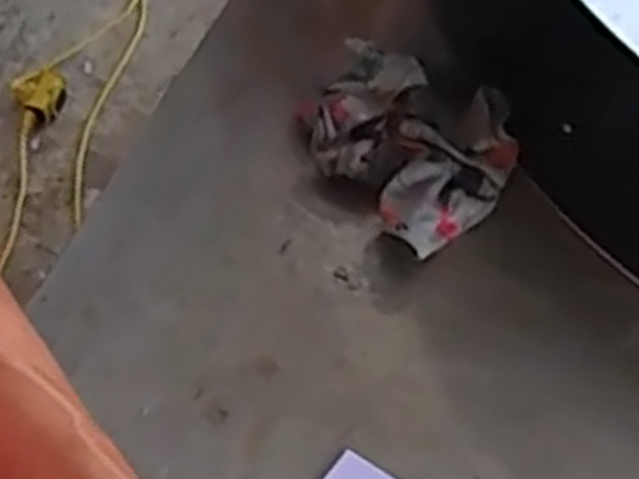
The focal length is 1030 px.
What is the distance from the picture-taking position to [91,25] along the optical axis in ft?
6.119

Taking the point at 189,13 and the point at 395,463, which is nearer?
the point at 395,463

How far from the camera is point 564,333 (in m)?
0.640

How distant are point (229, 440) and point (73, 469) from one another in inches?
7.89

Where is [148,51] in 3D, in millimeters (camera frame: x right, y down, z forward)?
(-297, -327, 1806)

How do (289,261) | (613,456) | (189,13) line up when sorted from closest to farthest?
(613,456), (289,261), (189,13)

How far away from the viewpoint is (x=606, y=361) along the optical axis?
629mm

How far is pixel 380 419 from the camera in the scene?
62.1 centimetres

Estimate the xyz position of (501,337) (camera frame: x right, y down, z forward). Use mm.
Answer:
(114, 61, 644)

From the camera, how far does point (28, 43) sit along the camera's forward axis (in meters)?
1.855

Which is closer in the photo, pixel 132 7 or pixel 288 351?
pixel 288 351

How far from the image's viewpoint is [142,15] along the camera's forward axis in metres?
1.855

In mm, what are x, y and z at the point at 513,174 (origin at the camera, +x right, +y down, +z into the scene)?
(133, -44, 710)

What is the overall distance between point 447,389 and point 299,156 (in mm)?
209

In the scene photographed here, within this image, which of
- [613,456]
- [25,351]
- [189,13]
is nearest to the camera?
[25,351]

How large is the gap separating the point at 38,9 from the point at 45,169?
0.363 metres

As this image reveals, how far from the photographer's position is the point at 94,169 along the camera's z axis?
67.74 inches

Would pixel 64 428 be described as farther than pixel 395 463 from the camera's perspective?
No

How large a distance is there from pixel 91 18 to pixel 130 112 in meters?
0.236

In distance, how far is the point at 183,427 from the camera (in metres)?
0.632

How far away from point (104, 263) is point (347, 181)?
0.178 metres

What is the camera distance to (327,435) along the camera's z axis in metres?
0.615

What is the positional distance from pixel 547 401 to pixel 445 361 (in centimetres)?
6.6
